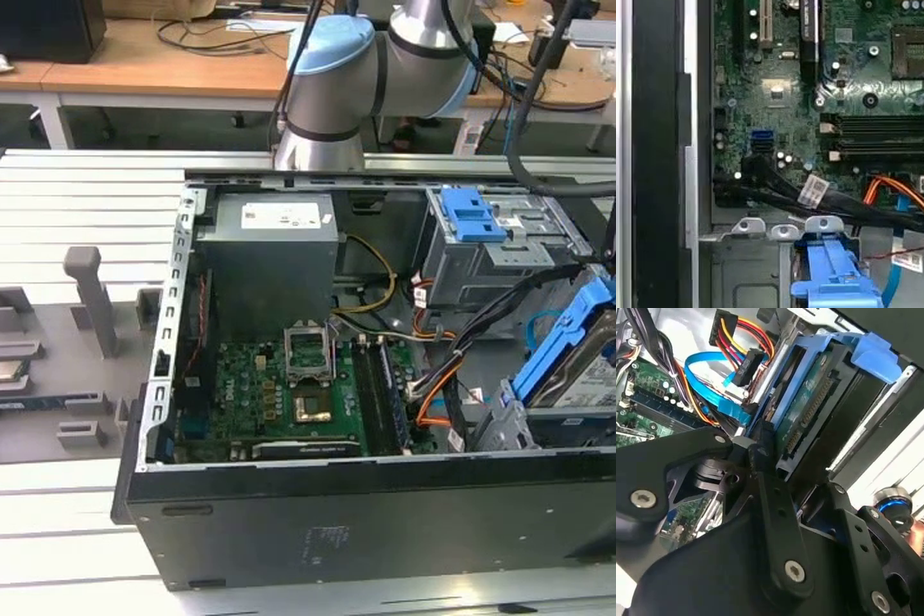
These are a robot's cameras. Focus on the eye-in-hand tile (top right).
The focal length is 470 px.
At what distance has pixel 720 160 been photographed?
0.362m

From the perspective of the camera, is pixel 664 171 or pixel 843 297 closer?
pixel 843 297

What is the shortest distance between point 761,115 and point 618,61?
129mm

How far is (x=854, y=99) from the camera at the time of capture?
1.192 feet

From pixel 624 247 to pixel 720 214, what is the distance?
83mm

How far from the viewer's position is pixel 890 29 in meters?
0.370

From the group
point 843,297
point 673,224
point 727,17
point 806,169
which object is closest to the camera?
point 843,297

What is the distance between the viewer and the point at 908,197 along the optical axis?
30.9cm

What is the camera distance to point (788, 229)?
8.29 inches

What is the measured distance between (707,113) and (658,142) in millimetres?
162

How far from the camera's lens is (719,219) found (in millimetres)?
363

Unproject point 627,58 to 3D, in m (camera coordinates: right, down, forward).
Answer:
(-0.115, -0.076, 0.401)

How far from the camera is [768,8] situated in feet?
1.199

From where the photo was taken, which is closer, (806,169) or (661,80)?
(661,80)

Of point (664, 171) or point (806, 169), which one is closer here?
point (664, 171)

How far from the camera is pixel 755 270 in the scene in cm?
36.0

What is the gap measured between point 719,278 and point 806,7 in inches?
8.11

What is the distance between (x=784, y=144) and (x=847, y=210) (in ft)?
0.308

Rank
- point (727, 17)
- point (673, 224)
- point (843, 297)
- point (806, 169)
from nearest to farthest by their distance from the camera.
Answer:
point (843, 297) < point (673, 224) < point (806, 169) < point (727, 17)

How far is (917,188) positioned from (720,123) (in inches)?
6.04

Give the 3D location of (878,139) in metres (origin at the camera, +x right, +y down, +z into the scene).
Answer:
(0.081, -0.010, 0.348)

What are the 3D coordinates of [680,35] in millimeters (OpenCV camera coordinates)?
(-39, -51, 216)

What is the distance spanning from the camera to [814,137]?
0.359m
